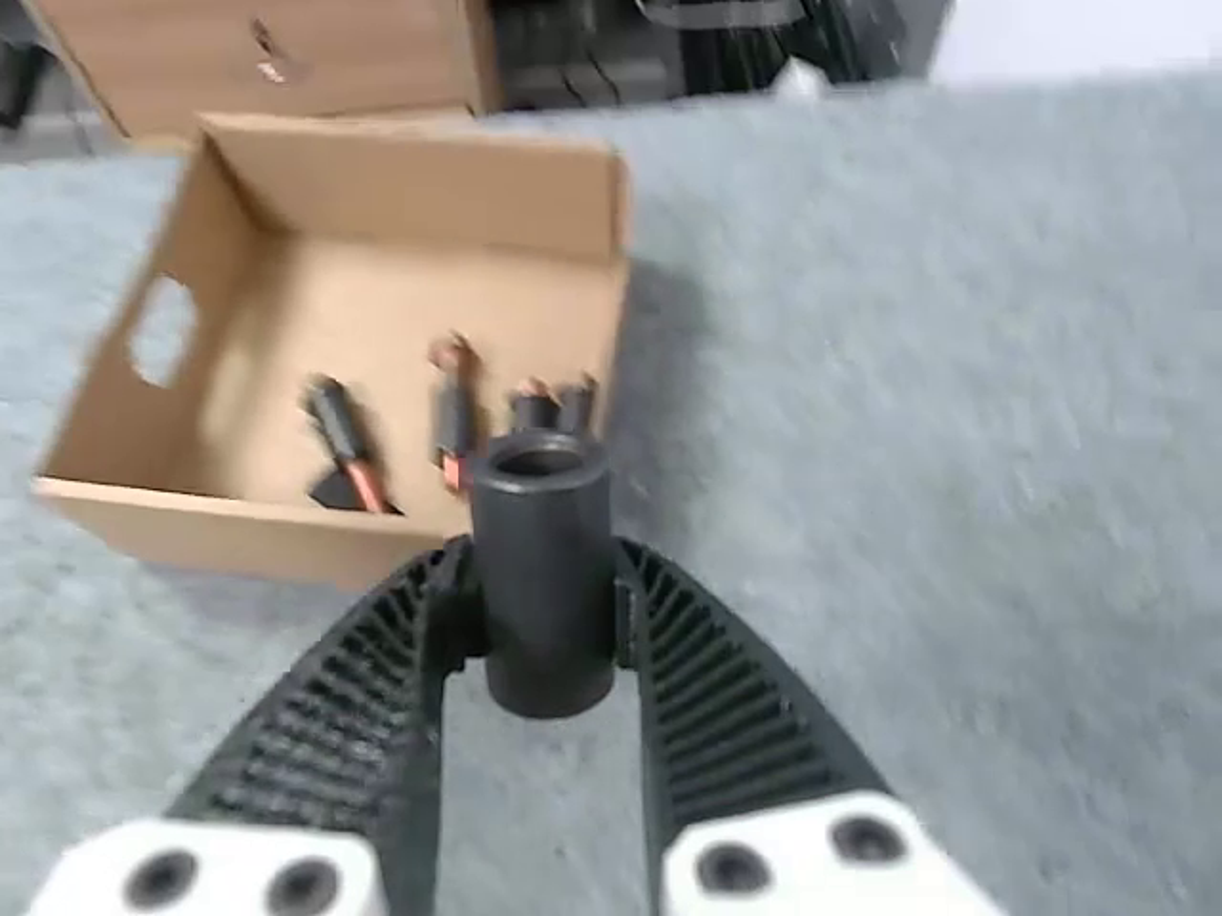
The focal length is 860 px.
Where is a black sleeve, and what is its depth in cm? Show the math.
Position in the image: (541, 554)
Endpoints: (536, 428), (556, 715)
Apparent size = √((556 - 536)² + (715 - 428)²) = 288 px
True size ≈ 4.4 cm
Depth = focal length × true size / apparent size = 860 × 4.4 / 288 = 13.1 cm
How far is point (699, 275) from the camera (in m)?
0.412
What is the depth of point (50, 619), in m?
0.338
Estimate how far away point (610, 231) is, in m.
0.388
